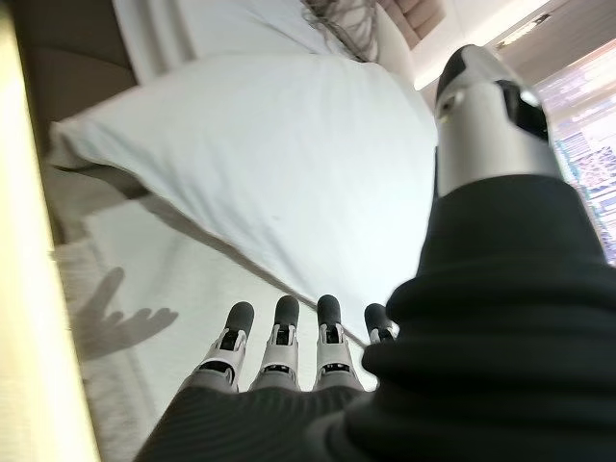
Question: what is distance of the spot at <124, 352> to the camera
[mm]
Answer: 344

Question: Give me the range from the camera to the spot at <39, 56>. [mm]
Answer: 475

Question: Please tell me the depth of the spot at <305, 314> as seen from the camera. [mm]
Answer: 393

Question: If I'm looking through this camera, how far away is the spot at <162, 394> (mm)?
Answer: 336

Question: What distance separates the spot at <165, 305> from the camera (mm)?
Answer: 369

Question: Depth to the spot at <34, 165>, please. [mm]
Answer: 433

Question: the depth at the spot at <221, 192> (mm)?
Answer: 374

